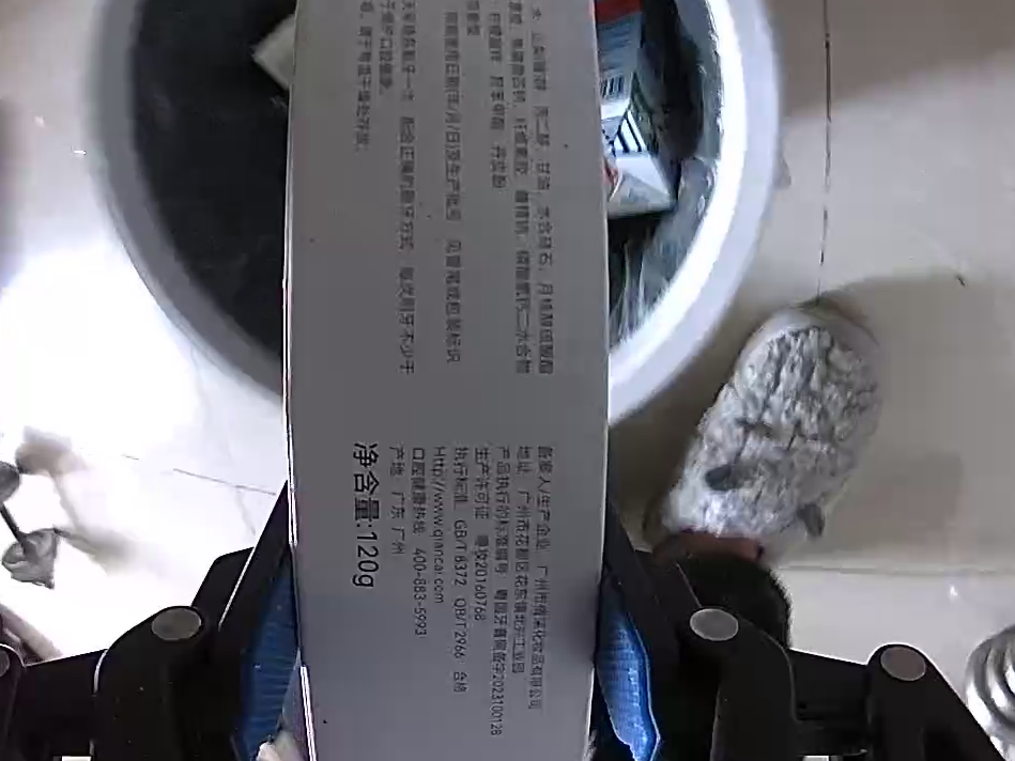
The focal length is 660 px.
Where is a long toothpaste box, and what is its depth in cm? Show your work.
Pixel: (447, 415)
Edge pixels: (286, 418), (608, 418)
Size in the image = 608 - 286 = 322 px
Physical size ≈ 4.7 cm
Depth = focal length * physical size / size in the image = 660 * 4.7 / 322 = 9.6 cm
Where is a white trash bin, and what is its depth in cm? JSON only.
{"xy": [751, 117], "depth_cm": 14.8}
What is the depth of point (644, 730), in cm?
6.9
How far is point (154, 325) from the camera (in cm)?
67.1
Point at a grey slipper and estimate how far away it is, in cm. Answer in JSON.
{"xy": [780, 426], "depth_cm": 38.7}
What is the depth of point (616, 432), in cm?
51.0
